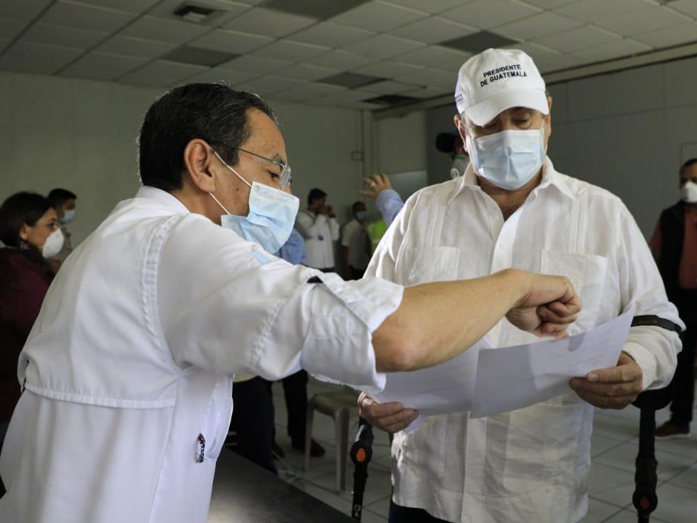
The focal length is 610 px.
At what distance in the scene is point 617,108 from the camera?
729cm

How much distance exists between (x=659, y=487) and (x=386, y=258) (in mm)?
2700

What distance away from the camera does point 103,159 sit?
7.46 metres

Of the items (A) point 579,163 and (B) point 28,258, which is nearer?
(B) point 28,258

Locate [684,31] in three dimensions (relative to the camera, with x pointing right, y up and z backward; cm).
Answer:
(328, 224, -591)

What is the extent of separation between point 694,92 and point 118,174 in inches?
266

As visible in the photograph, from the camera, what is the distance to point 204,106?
0.96 meters

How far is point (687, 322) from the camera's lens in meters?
4.40

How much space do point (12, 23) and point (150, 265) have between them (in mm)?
5533

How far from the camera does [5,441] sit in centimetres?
95

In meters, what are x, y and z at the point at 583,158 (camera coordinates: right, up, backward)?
(2.98, 1.30, -7.69)

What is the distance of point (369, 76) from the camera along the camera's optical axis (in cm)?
759

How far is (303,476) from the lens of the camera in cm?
361

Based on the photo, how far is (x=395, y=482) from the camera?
4.80 ft

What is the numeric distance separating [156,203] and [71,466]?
0.37 m

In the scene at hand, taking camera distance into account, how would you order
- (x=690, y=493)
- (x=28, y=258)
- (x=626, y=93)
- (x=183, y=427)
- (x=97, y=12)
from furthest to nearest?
(x=626, y=93) > (x=97, y=12) > (x=690, y=493) > (x=28, y=258) > (x=183, y=427)

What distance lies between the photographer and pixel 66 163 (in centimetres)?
719

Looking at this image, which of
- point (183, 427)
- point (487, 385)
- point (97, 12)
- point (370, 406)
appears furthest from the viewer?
point (97, 12)

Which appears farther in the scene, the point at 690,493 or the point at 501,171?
the point at 690,493

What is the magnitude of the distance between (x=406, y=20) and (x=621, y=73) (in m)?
3.25

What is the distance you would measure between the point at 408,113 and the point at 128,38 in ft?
16.0

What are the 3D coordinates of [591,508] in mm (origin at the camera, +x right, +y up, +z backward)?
(1238, -1256, -3095)

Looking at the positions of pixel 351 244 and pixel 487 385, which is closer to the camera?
pixel 487 385
